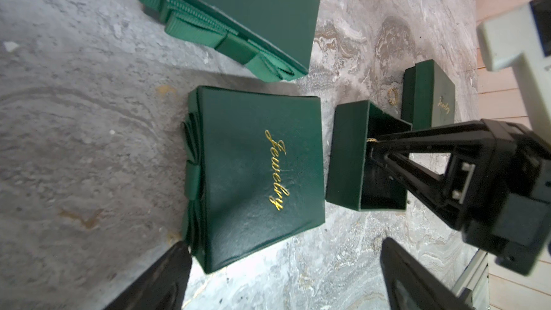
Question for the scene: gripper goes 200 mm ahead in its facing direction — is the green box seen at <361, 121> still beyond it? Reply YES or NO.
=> NO.
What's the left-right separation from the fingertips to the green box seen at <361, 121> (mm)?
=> 61 mm right.
